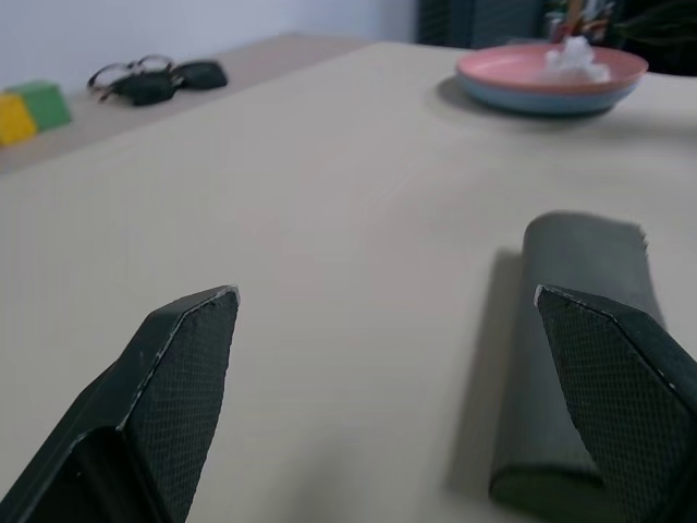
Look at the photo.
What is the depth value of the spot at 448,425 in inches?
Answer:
6.3 in
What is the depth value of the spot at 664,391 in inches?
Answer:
2.4 in
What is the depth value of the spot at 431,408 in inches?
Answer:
6.5 in
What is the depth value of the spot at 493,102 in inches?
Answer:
17.3 in
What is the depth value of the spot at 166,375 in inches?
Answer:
2.6 in
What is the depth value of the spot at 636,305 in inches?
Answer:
6.8 in
